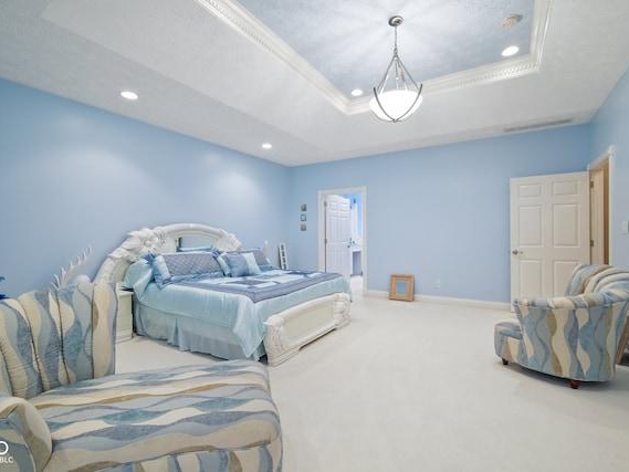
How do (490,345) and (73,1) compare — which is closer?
(73,1)

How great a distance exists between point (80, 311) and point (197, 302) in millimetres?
1463

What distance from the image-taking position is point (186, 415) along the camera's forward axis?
46.4 inches

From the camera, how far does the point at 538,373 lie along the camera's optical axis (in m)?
2.58

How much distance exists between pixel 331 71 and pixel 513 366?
3.54 metres

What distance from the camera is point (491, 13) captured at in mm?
2519

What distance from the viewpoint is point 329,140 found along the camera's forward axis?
496 centimetres

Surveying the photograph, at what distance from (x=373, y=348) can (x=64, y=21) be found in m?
3.82

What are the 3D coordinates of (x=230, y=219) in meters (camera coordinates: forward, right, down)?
(5.23, -1.46, -0.29)

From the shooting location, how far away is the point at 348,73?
3471 millimetres

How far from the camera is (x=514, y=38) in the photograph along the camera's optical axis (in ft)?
9.35

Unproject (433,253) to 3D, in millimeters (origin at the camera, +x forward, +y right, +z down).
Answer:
(5118, 2043, 304)

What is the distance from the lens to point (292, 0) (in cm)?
239

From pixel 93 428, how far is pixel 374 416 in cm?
158

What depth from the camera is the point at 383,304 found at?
5029 mm

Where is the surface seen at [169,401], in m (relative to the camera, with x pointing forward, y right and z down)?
(1.29, -0.62, 0.71)

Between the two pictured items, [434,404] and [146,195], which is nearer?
[434,404]

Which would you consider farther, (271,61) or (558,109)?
(558,109)

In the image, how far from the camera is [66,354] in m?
1.53

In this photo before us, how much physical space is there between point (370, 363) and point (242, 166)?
160 inches

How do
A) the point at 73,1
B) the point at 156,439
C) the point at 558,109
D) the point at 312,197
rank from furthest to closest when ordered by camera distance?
the point at 312,197
the point at 558,109
the point at 73,1
the point at 156,439

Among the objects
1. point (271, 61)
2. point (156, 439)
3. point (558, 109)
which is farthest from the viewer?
point (558, 109)

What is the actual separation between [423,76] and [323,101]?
125 cm
